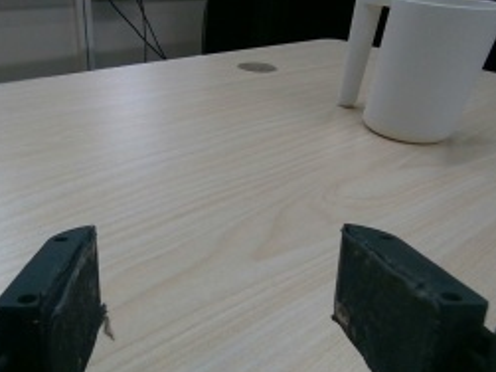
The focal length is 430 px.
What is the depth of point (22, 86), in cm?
41.5
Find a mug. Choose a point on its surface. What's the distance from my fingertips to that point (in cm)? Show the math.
Where the fingertips would meet: pixel (222, 252), depth ≈ 11.4 cm
Mug: pixel (425, 68), depth ≈ 29.8 cm
Ahead = object depth − fingertip depth = 29.8 − 11.4 = 18.4 cm
Right of the fingertips ≈ 15.9 cm
Down from the fingertips ≈ -11.6 cm
Distance = √(ahead² + right² + down²) = √(18.4² + 15.9² + (-11.6)²) = 26.9 cm
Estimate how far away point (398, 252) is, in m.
0.087
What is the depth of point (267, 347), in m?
0.162
